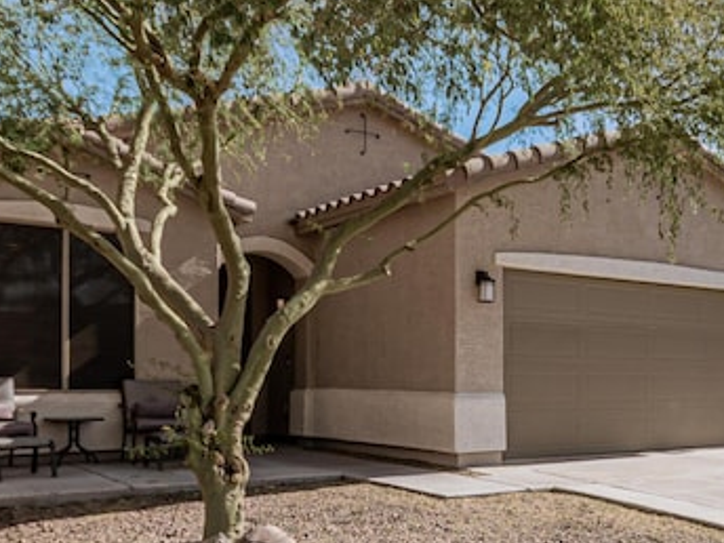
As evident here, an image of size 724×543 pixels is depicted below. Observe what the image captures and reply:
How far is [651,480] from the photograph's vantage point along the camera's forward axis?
9.80 m

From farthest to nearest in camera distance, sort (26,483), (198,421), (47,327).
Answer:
(47,327), (26,483), (198,421)

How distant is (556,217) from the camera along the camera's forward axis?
11.9 m

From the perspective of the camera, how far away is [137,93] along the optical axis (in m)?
7.68

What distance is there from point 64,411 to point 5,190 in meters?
2.84

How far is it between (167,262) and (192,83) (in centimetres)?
575

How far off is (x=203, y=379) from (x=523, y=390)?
21.1ft

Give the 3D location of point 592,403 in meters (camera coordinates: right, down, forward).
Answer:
(3.28, 1.88, 12.20)

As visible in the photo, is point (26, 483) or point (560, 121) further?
point (26, 483)

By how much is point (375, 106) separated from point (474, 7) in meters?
9.45

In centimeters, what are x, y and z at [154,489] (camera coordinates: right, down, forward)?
(-217, 228, 881)

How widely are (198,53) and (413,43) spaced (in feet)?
4.52

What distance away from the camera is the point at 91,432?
426 inches

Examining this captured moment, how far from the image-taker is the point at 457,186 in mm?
10711

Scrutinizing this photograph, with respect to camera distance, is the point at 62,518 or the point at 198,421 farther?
the point at 62,518

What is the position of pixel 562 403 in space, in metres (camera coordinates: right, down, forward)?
(2.79, 1.84, 11.90)

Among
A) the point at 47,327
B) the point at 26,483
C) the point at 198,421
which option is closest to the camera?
the point at 198,421

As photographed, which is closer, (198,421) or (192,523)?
(198,421)

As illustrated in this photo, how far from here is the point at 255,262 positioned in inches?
573

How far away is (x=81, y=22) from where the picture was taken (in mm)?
7150

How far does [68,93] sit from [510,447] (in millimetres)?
7278

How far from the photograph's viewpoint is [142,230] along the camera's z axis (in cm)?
1118

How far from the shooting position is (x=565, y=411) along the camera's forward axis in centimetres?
1192
